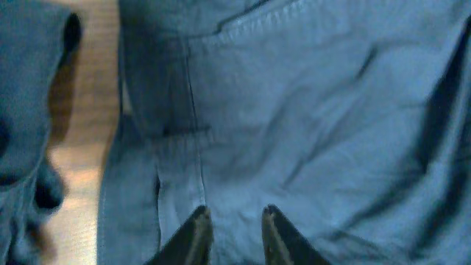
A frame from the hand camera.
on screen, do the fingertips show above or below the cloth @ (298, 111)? Below.
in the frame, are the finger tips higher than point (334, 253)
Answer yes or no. Yes.
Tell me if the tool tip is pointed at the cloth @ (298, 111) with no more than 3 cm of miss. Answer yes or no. No.
